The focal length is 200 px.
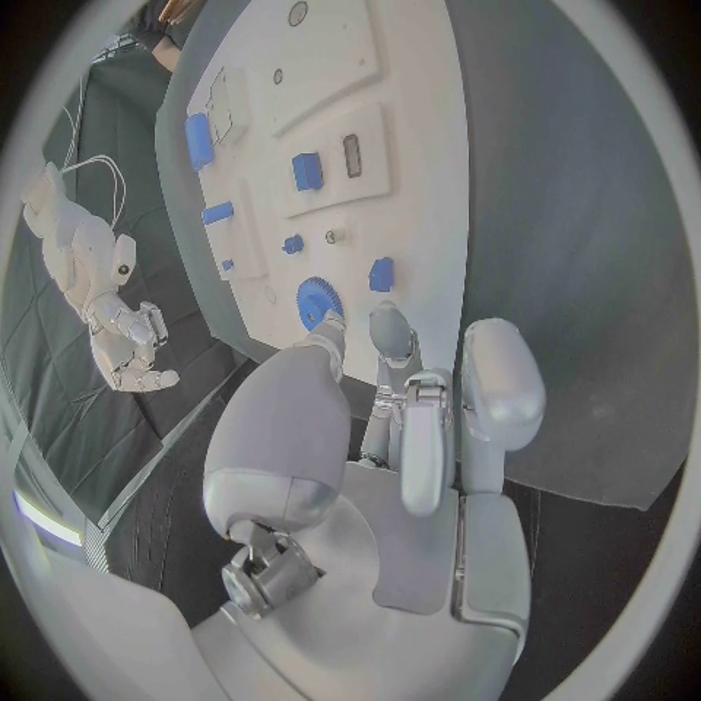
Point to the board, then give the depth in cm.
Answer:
(425, 192), 11.0 cm

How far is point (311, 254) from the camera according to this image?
0.195 meters

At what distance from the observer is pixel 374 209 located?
0.136 metres

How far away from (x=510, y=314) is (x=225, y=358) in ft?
5.428

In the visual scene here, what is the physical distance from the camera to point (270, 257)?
23.2 cm

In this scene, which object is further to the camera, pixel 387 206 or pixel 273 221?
pixel 273 221

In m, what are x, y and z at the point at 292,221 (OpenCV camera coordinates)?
(-0.063, -0.110, 0.184)

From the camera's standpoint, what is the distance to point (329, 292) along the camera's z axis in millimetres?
195

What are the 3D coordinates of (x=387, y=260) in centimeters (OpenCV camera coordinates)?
(2.7, -5.9, 14.9)

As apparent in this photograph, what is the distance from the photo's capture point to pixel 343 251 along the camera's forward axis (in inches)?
6.81

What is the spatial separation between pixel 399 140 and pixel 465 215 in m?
0.059

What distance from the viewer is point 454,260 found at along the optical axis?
0.406ft

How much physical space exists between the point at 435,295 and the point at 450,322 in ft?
0.070

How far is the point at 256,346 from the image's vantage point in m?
0.420

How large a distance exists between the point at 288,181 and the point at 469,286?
6.87 inches

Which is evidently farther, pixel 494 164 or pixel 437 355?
pixel 437 355

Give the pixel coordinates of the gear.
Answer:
(320, 303)

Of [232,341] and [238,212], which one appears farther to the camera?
[232,341]

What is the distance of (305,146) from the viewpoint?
4.99 inches
